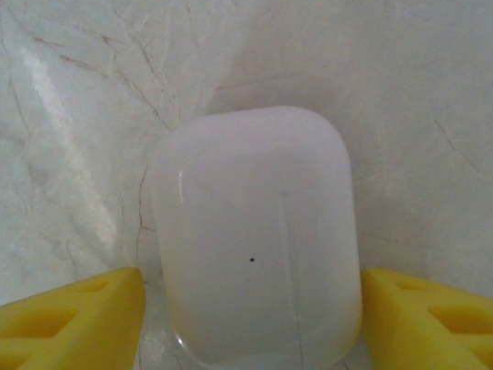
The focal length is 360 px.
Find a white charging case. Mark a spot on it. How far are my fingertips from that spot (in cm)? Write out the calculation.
Where the fingertips would meet: pixel (250, 286), depth ≈ 9.3 cm
White charging case: pixel (252, 200), depth ≈ 7.5 cm
Ahead = object depth − fingertip depth = 7.5 − 9.3 = -1.8 cm
Right of the fingertips ≈ 0.0 cm
Down from the fingertips ≈ -2.5 cm
Straight-line distance = √(ahead² + right² + down²) = √((-1.8)² + 0.0² + (-2.5)²) = 3.1 cm
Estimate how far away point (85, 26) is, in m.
0.092
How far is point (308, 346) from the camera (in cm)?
7.9
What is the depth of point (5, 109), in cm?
9.6
